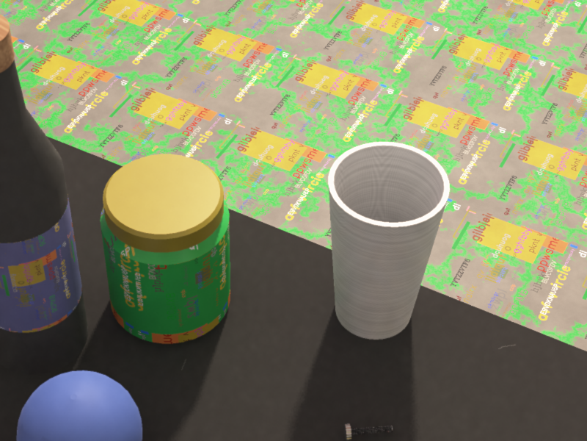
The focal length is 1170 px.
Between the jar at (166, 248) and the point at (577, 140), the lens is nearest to the jar at (166, 248).
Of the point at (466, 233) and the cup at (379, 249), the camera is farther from the point at (466, 233).
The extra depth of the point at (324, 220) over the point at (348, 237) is 121 centimeters.
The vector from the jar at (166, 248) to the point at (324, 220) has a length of 123 centimeters.
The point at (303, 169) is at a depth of 196 centimeters.
